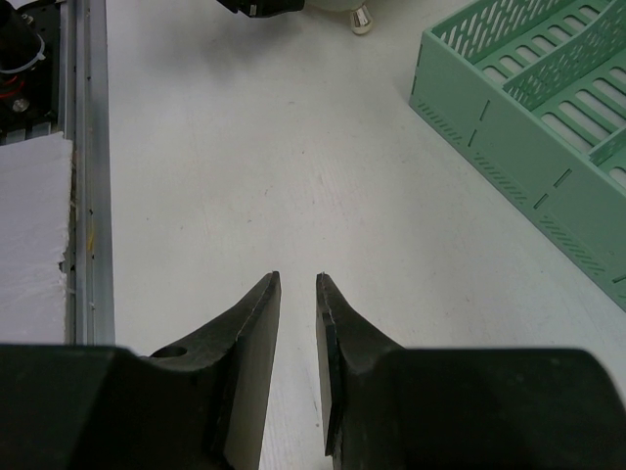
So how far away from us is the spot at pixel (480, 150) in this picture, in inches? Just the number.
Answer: 13.4
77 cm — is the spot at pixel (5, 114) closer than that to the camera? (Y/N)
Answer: Y
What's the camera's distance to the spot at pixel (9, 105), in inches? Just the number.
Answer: 17.3
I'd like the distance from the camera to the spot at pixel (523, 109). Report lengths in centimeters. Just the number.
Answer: 27.9
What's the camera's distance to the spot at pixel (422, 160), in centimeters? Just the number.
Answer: 37.1
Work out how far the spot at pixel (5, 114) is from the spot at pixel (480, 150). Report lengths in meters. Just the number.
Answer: 0.517
